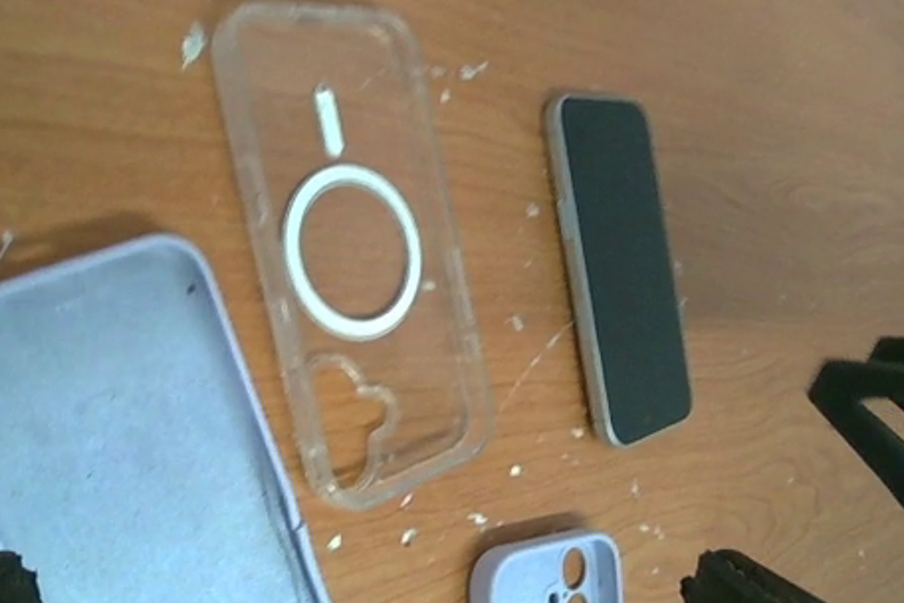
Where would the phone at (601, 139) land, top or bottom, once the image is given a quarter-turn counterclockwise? top
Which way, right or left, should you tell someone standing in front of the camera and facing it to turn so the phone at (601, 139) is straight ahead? left
